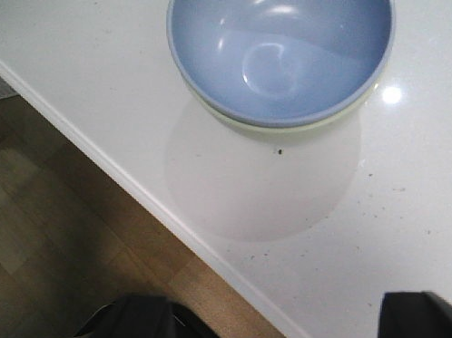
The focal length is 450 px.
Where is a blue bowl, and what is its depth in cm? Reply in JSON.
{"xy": [279, 63], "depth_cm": 33.2}
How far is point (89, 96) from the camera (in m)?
0.352
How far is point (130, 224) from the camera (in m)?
1.120
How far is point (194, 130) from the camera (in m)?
0.336
